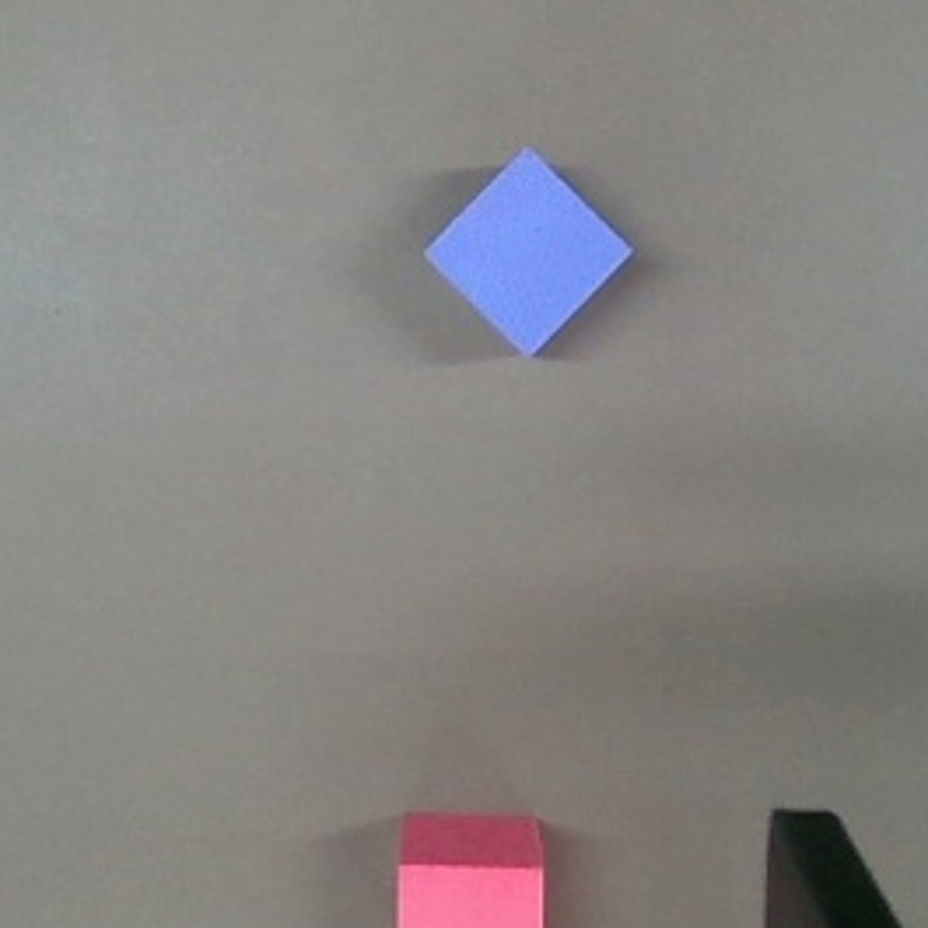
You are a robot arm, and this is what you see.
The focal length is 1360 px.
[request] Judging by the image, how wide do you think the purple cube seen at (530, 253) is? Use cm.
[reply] Roughly 6.0 cm
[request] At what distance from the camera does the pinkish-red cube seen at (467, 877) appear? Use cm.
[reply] Roughly 55.5 cm
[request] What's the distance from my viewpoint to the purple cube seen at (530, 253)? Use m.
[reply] Roughly 0.548 m
